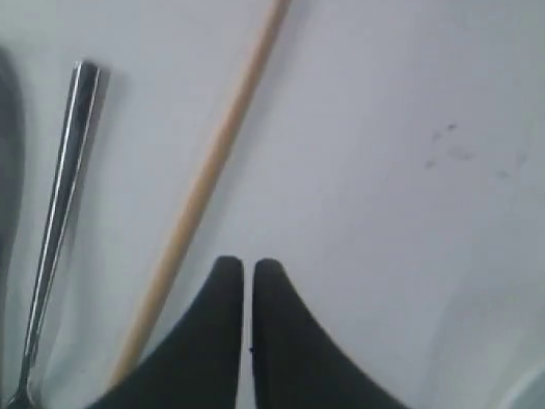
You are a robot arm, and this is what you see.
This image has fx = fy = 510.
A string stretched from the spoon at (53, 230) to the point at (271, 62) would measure 11.4 cm.
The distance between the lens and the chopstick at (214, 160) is 21.4 cm.
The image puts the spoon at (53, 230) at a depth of 21.1 cm.
